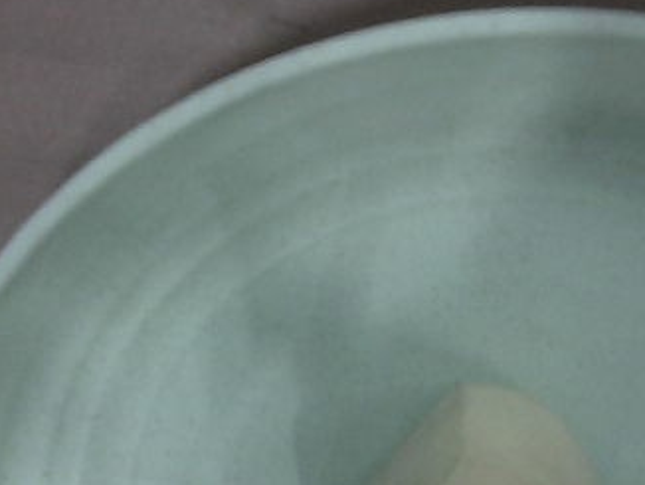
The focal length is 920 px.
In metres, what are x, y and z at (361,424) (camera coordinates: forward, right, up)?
(0.162, 0.007, -0.032)

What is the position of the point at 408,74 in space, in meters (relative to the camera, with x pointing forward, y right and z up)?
(0.127, 0.012, 0.023)

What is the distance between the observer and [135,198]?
0.14 meters

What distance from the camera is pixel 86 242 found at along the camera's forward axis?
0.14 m

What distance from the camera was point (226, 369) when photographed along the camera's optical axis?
16.0 centimetres

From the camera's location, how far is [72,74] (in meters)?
0.15

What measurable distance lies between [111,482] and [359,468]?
4.5cm

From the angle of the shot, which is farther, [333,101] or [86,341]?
[86,341]

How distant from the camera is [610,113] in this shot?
13.2cm

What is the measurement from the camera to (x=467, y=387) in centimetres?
15.6

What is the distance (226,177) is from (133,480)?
0.207ft

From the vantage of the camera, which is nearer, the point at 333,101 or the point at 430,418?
the point at 333,101

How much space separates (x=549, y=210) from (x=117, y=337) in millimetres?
74

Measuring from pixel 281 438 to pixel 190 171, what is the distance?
5.5cm

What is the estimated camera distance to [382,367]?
15.8 cm

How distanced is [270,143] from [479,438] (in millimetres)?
57

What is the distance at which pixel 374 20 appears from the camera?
142 mm

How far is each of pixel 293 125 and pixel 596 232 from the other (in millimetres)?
52

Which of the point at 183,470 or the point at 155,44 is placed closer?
the point at 155,44

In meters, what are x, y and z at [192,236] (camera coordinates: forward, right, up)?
(0.147, -0.021, 0.001)

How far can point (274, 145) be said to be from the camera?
13.6 cm
